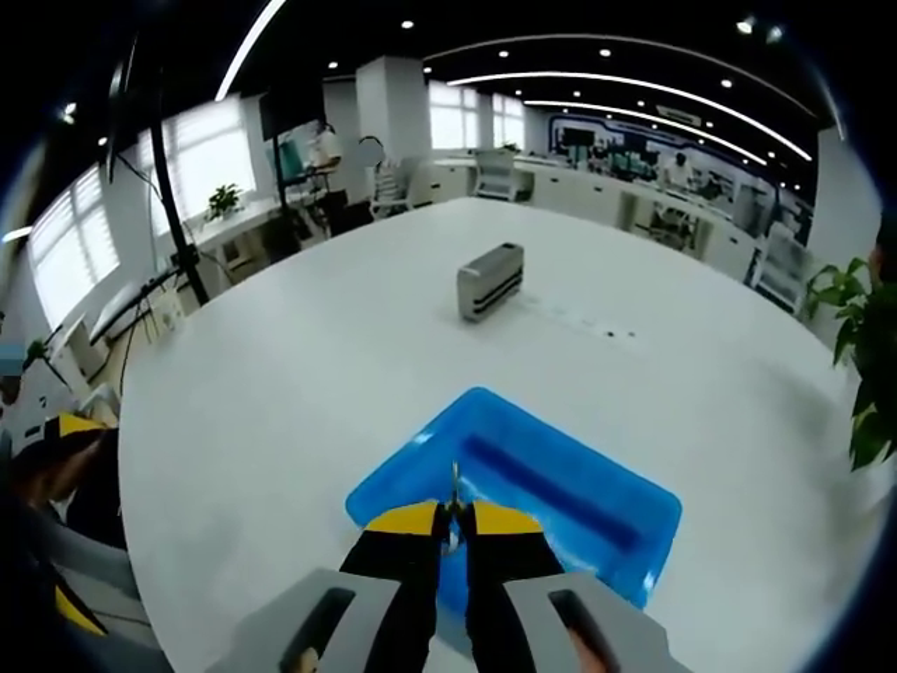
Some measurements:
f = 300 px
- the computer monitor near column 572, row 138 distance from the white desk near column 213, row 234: 513.0 cm
